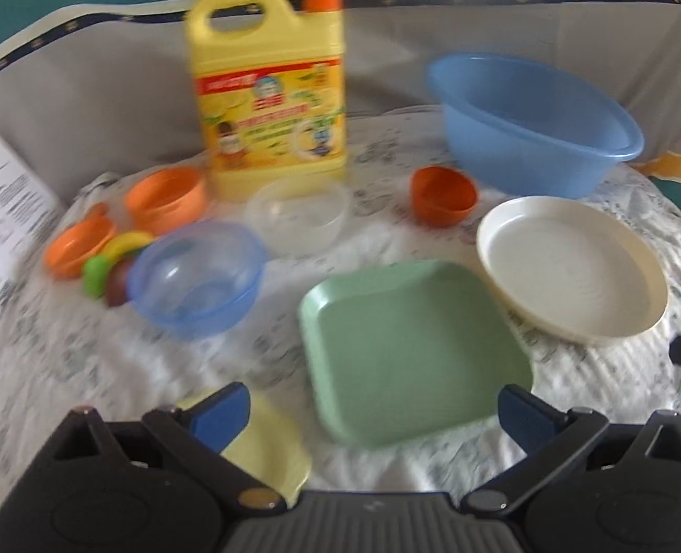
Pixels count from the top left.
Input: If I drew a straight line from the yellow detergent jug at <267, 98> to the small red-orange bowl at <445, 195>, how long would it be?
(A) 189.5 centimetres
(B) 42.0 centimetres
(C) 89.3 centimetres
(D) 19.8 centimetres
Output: (D)
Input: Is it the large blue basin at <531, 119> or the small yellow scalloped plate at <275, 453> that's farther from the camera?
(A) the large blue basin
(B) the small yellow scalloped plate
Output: (A)
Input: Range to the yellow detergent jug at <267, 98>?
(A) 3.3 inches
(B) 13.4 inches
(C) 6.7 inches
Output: (B)
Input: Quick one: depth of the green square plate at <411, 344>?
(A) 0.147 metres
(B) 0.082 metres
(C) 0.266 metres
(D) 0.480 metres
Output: (C)
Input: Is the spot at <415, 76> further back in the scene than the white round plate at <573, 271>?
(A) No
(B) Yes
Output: (B)
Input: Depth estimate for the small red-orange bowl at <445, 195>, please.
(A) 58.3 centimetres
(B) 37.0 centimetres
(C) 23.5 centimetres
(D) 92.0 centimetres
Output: (B)
